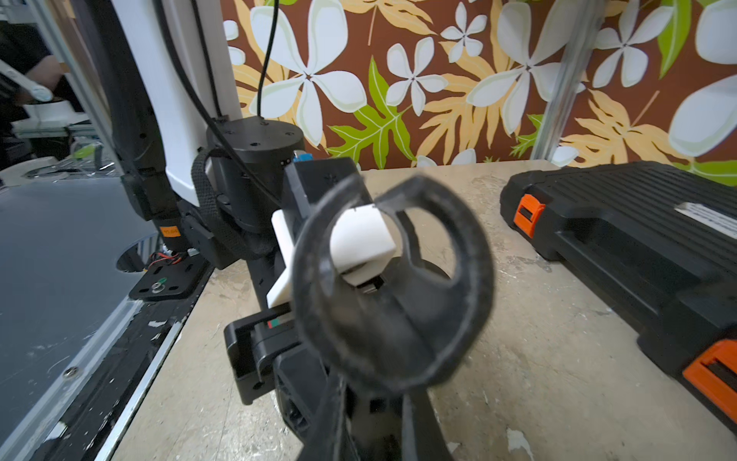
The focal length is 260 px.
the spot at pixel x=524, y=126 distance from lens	26.5 in
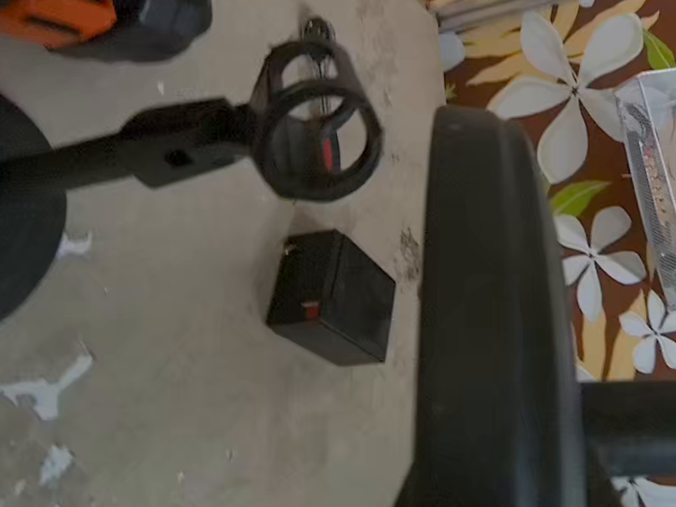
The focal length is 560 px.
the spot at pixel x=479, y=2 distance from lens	32.7 in
